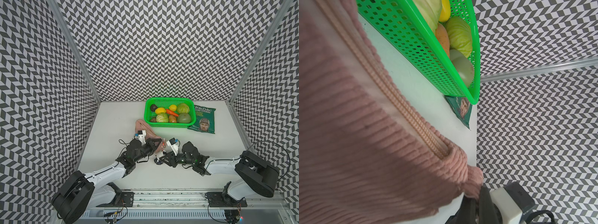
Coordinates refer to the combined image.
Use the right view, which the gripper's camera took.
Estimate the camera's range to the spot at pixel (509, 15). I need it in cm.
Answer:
It's about 45.5 centimeters away.
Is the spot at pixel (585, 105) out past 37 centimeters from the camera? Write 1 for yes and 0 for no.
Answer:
1
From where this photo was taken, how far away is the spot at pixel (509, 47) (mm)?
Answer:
596 millimeters or so.
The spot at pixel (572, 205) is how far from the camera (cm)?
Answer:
The camera is 55.6 centimeters from the spot at pixel (572, 205).
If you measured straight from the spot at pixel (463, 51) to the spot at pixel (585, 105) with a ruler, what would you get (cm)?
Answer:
Close to 74.6 centimeters.
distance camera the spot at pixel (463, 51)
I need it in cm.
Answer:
33.4 centimeters, roughly.
